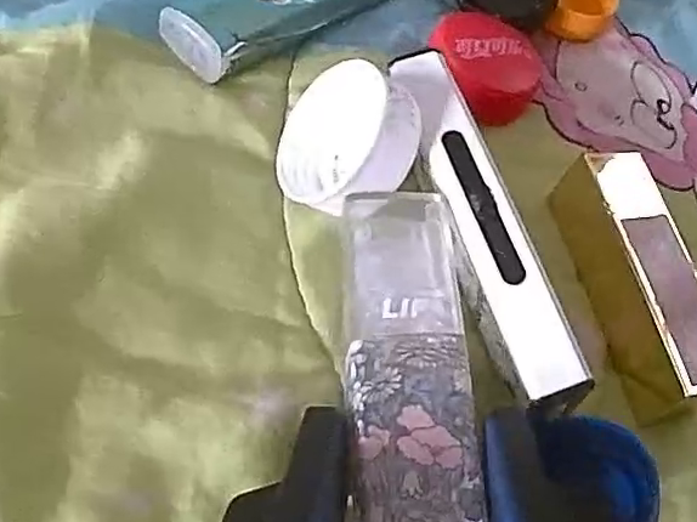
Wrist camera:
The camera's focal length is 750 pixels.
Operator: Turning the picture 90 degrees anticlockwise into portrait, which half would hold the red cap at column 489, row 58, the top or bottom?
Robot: Top.
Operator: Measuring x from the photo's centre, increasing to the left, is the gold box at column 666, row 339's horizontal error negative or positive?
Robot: Negative.
